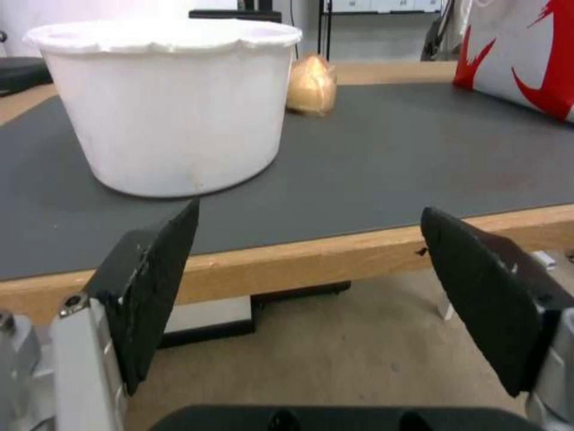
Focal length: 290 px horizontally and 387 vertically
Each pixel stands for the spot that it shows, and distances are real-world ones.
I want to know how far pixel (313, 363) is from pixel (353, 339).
About 0.185 m.

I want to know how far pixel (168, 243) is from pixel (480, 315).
About 0.103 m.

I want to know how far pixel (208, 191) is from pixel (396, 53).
About 3.261 m.

